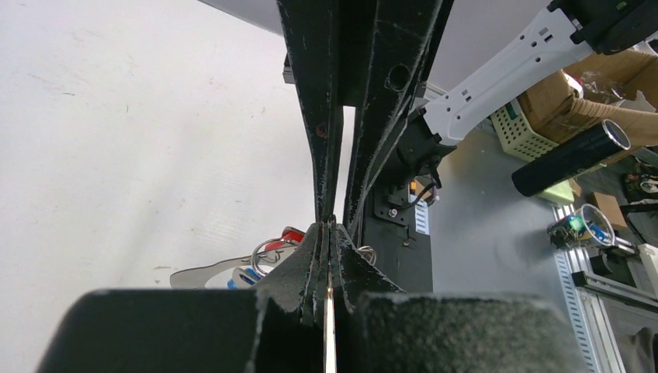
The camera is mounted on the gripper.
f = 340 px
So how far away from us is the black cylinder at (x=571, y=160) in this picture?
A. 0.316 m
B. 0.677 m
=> B. 0.677 m
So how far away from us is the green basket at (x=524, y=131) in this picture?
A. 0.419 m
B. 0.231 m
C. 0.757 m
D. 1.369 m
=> C. 0.757 m
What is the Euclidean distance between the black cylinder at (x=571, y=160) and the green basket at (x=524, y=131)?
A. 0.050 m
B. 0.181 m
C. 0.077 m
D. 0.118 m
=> D. 0.118 m
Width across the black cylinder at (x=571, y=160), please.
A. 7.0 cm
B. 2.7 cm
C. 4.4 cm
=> A. 7.0 cm
